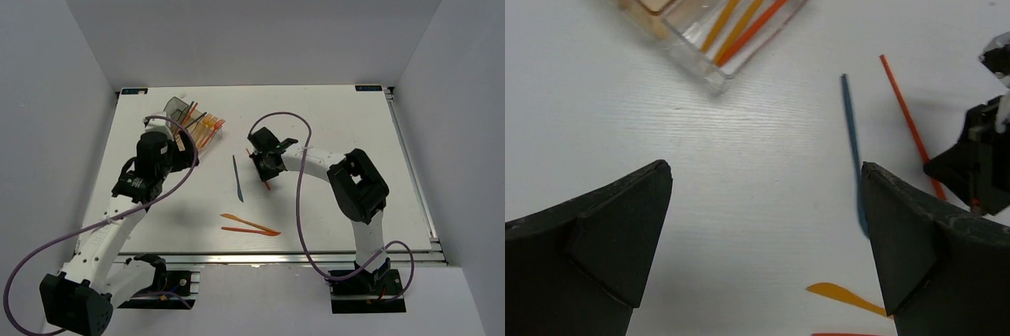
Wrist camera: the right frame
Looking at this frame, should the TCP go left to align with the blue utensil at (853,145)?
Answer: no
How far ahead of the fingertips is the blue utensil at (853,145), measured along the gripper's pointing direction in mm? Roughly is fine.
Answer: around 146 mm
